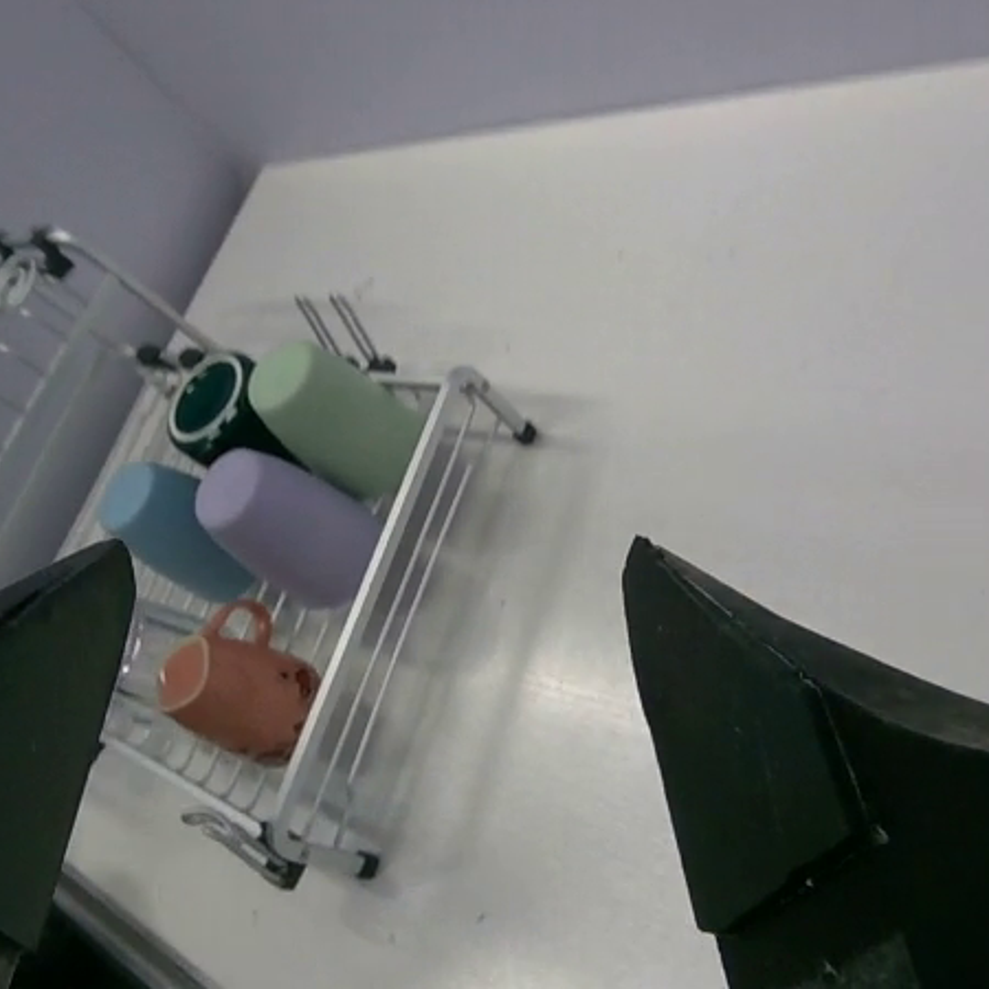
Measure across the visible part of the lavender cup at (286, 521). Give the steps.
Real span ≈ 6.6 cm
Endpoints: (257, 573), (312, 478)
Apparent span = sqrt((312 - 257)^2 + (573 - 478)^2) = 110 px
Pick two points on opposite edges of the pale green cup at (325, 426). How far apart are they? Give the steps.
Real span ≈ 6.7 cm
Endpoints: (302, 460), (362, 374)
Apparent span = sqrt((362 - 302)^2 + (460 - 374)^2) = 105 px
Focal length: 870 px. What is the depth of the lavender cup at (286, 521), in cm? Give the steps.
Distance from the camera = focal length * real span / apparent span = 870 * 6.6 / 110 = 52.2 cm
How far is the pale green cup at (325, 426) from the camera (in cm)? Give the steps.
Distance from the camera = focal length * real span / apparent span = 870 * 6.7 / 105 = 55.5 cm
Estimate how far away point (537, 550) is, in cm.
55.4
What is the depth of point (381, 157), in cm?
86.0
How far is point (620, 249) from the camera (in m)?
0.631
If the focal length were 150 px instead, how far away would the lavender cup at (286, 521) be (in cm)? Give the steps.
Distance from the camera = focal length * real span / apparent span = 150 * 6.6 / 110 = 9.0 cm
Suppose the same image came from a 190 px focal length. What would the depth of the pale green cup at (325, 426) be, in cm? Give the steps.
Distance from the camera = focal length * real span / apparent span = 190 * 6.7 / 105 = 12.1 cm
